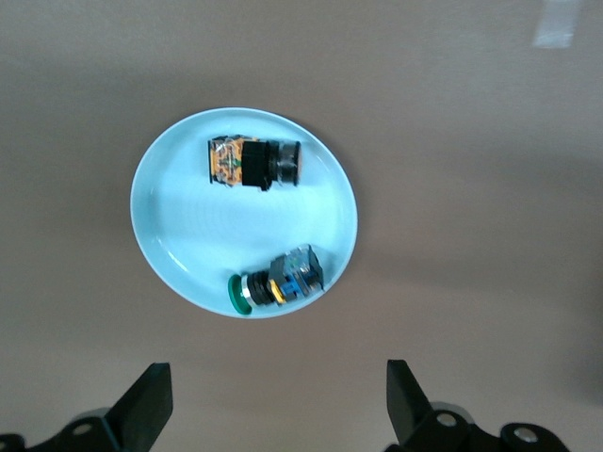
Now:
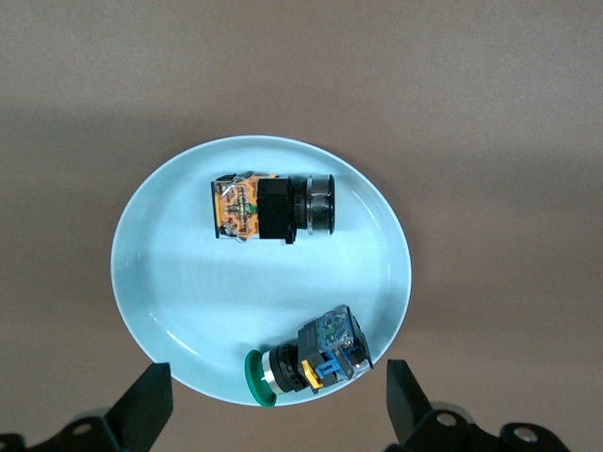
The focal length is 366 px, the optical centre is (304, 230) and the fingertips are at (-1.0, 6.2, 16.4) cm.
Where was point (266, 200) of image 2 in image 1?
[248, 157]
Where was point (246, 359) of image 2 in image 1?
[229, 280]
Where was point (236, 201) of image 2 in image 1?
[225, 157]
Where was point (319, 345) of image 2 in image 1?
[284, 270]
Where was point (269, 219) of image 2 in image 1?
[250, 172]
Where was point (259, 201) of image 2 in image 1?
[243, 157]
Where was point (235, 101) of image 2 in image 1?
[229, 79]
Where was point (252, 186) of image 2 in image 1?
[238, 146]
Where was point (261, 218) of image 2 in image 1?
[244, 171]
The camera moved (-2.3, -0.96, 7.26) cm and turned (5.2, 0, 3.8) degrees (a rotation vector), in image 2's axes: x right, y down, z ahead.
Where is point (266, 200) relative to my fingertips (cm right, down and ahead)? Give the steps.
In image 1: (248, 157)
Lens distortion: small
Corrected for the turn = (248, 157) rotated by (-5.2, 0, -3.8) degrees = (245, 195)
Disparity in x = 245 - 266 = -21 px
Pixels from centre = 245 - 304 = -59 px
Depth = (focal length * move right - pixels from centre * move ahead) / disparity = (366 * (-2.3) - (-59) * 7.26) / (-21) = (-841.8 - (-428.34)) / (-21) = -413.46 / (-21) = 19.7 cm
Right of the camera = (x - centre x) * depth / focal length = (266 - 304) * 19.7 / 366 = -2.0 cm
Down from the camera = (y - centre y) * depth / focal length = (200 - 230) * 19.7 / 366 = -1.6 cm
From the fingertips = (right, down, depth) - fingertips = (-2.0, -1.6, 19.7) - (-1.0, 6.2, 16.4) = (-1.0, -7.8, 3.3) cm
Would the fingertips close on that exact spot? no
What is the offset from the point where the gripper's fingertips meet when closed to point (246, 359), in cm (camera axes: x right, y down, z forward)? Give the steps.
In image 1: (229, 280)
Lens distortion: small
Corrected for the turn = (229, 280) rotated by (-5.2, 0, -3.8) degrees = (232, 319)
Disparity in y = 319 - 359 = -40 px
Pixels from centre = 319 - 230 = 89 px
Depth = (focal length * move down - pixels from centre * move ahead) / disparity = (366 * (-0.96) - 89 * 7.26) / (-40) = (-351.36 - 646.14) / (-40) = -997.5 / (-40) = 24.9 cm
Right of the camera = (x - centre x) * depth / focal length = (246 - 304) * 24.9 / 366 = -3.9 cm
Down from the camera = (y - centre y) * depth / focal length = (359 - 230) * 24.9 / 366 = 8.8 cm
From the fingertips = (right, down, depth) - fingertips = (-3.9, 8.8, 24.9) - (-1.0, 6.2, 16.4) = (-2.9, 2.6, 8.5) cm
Would the fingertips close on that exact spot? no
